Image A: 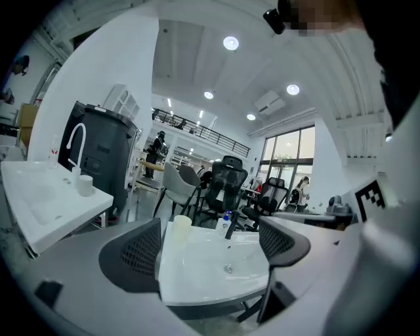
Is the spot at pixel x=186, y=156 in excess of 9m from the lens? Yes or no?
No.

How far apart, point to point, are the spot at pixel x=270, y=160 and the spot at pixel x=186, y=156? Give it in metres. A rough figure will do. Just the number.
5.3

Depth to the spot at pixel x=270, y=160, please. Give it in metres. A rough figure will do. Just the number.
5.2

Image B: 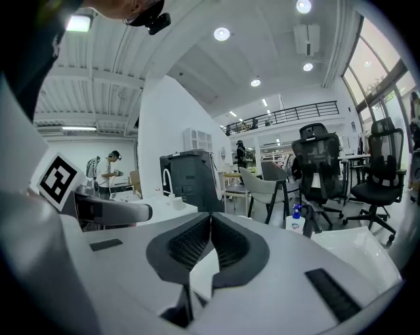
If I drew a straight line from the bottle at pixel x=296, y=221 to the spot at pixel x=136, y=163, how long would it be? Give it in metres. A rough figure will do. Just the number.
3.5

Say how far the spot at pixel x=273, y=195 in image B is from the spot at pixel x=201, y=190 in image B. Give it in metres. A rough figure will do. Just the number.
0.8

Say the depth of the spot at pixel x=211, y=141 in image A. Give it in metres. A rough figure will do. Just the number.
6.2

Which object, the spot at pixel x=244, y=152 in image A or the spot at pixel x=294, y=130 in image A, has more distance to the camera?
spot at pixel x=244, y=152 in image A

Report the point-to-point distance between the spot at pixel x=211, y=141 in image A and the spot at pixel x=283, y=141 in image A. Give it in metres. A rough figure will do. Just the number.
4.2

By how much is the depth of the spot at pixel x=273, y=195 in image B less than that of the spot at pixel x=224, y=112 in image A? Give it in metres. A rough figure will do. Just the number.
5.1

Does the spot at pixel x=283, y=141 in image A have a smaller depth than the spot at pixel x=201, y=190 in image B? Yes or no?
No.

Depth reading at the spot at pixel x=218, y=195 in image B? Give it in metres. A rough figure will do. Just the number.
1.5

